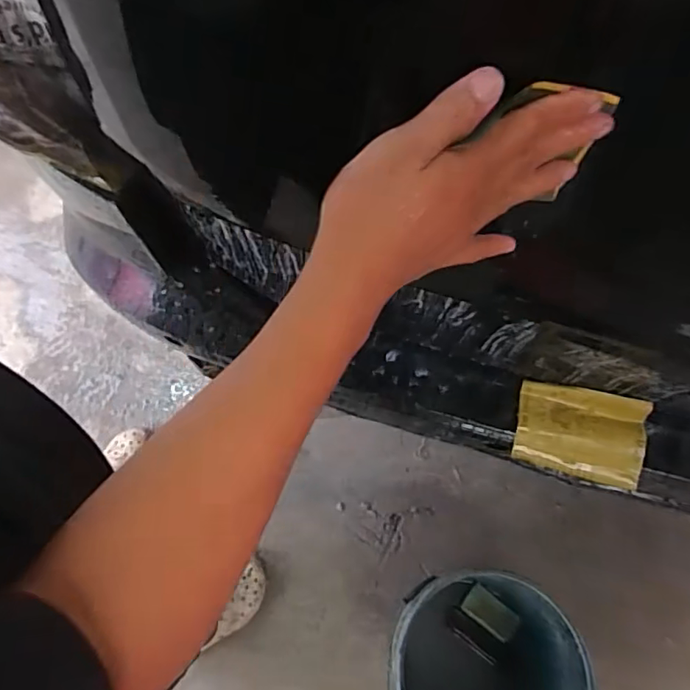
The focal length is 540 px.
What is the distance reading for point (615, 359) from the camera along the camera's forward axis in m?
0.501

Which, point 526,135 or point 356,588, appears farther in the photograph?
point 356,588

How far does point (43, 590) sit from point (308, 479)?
1.004m

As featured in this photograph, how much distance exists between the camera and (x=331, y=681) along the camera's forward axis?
1.089 metres

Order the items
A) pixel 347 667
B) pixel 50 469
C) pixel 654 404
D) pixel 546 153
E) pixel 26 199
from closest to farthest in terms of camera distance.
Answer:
pixel 546 153 → pixel 50 469 → pixel 654 404 → pixel 347 667 → pixel 26 199

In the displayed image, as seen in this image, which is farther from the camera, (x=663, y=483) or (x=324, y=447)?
(x=324, y=447)

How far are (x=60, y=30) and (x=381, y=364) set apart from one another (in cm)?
42.5

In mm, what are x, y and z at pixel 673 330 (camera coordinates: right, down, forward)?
(241, -11, 400)

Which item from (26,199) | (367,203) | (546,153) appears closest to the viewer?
(367,203)

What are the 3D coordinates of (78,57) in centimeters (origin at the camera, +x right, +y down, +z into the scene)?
(-19.9, -21.4, 40.7)

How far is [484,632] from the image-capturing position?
1.013 metres

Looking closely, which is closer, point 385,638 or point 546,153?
point 546,153

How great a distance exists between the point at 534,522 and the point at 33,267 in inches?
54.74

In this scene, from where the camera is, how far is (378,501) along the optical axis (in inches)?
47.96

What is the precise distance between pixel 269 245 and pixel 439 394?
0.261m

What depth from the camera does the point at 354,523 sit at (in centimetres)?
119.7

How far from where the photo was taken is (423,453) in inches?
49.99

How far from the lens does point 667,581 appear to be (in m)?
1.116

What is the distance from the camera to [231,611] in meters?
1.077

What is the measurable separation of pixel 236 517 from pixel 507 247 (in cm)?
23.2

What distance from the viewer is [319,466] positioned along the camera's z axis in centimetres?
123.1

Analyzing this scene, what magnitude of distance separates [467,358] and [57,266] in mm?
1216

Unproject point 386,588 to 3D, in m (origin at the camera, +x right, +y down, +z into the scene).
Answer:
(0.089, 0.517, 1.150)
